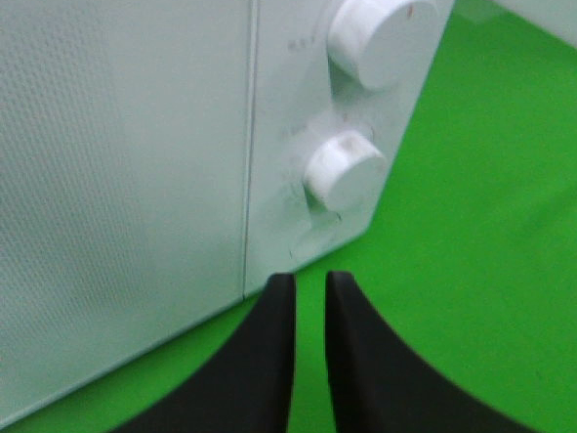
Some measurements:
Question: which direction does the green cloth at (489, 257) need to be dragged to reach the microwave at (202, 123), right or left?
Answer: Left

Question: Is the microwave at (202, 123) down or up from the green cloth at (489, 257), going by the image?
Answer: Up

Question: Benchmarked against the green cloth at (489, 257), is the microwave at (202, 123) farther or closer from the viewer's standpoint?
Answer: Closer

